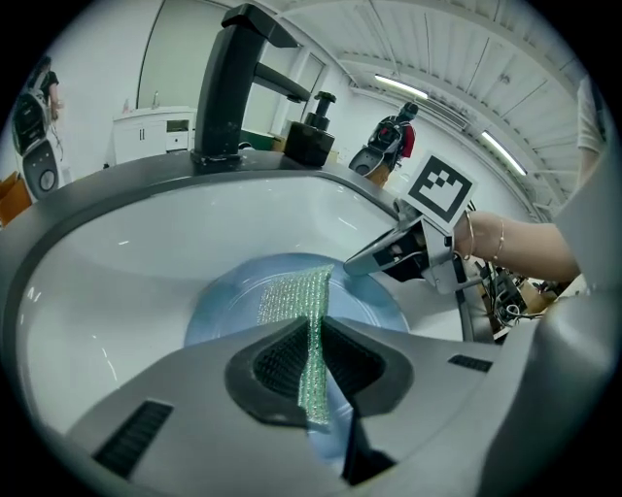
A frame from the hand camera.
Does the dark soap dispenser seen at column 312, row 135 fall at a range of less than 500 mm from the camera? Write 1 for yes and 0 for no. 1
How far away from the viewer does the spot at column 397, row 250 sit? Around 162 mm
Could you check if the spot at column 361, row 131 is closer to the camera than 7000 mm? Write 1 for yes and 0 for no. 1
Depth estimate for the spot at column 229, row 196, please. Around 148 mm
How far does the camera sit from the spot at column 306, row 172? Around 232 mm
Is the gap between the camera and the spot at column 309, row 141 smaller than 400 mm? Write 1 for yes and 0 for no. 1
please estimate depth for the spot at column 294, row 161 Around 247 mm
